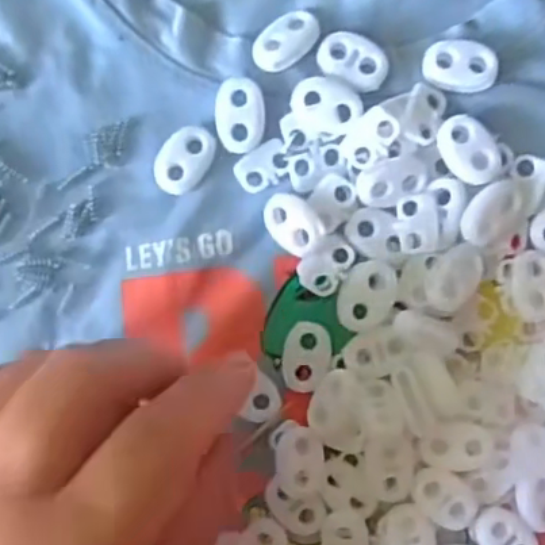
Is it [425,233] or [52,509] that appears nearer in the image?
[52,509]

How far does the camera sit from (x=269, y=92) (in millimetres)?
245

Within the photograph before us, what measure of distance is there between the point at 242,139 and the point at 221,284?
4.6 cm

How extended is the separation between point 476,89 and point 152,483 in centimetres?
15.7

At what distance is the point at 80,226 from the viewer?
0.244 metres

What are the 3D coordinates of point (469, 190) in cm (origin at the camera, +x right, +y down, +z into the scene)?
(6.0, -2.5, 23.9)

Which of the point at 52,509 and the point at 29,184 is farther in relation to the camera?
the point at 29,184

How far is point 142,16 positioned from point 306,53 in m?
0.053

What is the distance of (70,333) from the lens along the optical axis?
24.3 cm

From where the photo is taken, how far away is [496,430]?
237 mm

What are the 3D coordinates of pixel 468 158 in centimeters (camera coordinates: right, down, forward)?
(6.0, -3.4, 23.9)

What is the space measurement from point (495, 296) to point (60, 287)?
140 mm

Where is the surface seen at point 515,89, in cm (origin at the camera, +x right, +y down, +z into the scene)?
(7.6, -5.6, 24.6)

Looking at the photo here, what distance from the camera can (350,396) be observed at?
22.9cm

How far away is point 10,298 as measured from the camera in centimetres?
24.3

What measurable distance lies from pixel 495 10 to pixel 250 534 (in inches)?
7.14

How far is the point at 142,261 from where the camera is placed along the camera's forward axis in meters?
0.243

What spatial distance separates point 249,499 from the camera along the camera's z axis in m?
0.243

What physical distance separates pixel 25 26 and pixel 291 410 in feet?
0.485

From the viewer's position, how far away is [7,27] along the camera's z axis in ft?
0.808
